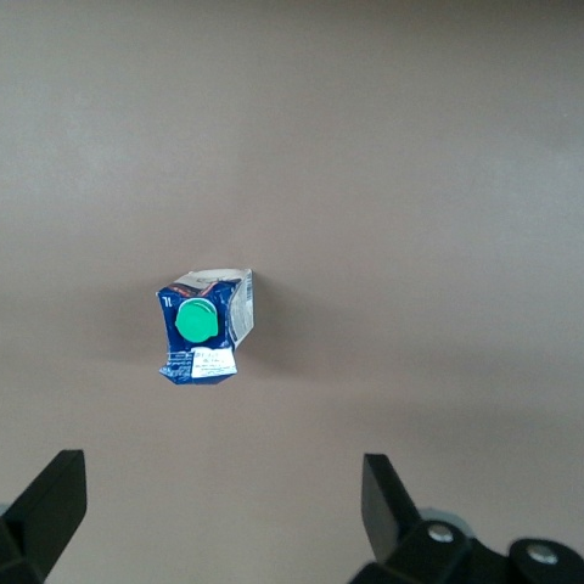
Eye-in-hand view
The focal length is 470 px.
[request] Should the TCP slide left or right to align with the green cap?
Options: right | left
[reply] left
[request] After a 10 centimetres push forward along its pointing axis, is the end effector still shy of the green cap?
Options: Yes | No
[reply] Yes
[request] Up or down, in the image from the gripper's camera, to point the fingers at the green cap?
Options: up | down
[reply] up
